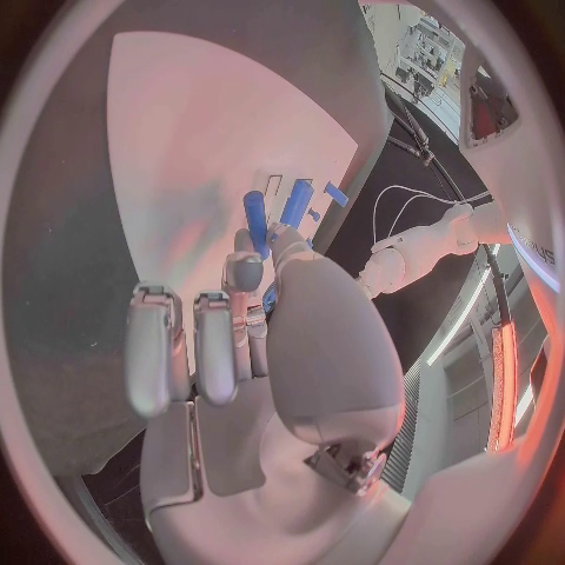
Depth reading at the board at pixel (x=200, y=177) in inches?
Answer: 3.7
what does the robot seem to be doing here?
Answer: it seems to be handling small blue parts with its hand.
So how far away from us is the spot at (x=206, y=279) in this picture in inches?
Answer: 6.5
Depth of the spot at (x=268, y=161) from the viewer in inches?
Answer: 5.2
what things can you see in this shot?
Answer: there's a robot hand, a pale board, some blue pieces, another robot arm and some thin white cables.
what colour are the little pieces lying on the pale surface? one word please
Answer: blue
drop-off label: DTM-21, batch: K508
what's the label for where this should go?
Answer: the drop-off label is DTM-21.
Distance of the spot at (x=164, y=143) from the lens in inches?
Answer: 2.4
